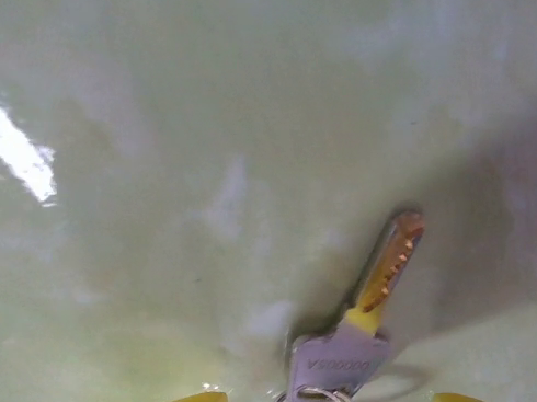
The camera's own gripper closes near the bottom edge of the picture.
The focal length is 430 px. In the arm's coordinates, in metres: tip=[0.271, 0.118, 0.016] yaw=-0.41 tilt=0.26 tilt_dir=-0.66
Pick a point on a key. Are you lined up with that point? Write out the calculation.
Key: at (363, 320)
Spot straight below the gripper: (325, 375)
Offset right in the image ≈ 0.008 m
Offset up in the image ≈ 0.016 m
Image right, in the arm's axes = (cos(yaw), sin(yaw)) = (cos(-0.41), sin(-0.41)) = (0.917, -0.399)
Image up, in the arm's axes = (-sin(yaw), cos(yaw)) = (0.399, 0.917)
Move = offset right × image right + offset up × image up = 0.008 × (0.917, -0.399) + 0.016 × (0.399, 0.917) = (0.014, 0.011) m
New position = tip + move = (0.271, 0.118) + (0.014, 0.011) = (0.285, 0.129) m
Distance to move = √(0.014² + 0.011²) = 0.018 m
Lined up (within 0.02 m)? 0.018 < 0.02, so yes
